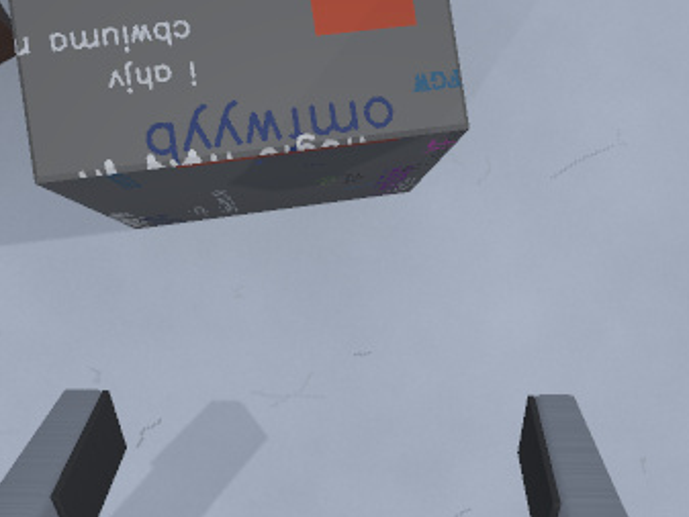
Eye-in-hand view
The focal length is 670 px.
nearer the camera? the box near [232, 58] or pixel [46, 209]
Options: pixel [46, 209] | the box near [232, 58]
the box near [232, 58]
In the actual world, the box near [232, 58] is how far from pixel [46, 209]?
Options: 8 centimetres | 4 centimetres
8 centimetres
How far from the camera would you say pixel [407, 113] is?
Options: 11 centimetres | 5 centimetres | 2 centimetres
11 centimetres
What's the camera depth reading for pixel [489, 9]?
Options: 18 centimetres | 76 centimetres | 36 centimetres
18 centimetres
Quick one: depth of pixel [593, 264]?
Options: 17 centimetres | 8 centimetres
17 centimetres
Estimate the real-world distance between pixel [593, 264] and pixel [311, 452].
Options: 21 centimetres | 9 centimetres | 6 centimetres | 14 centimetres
9 centimetres
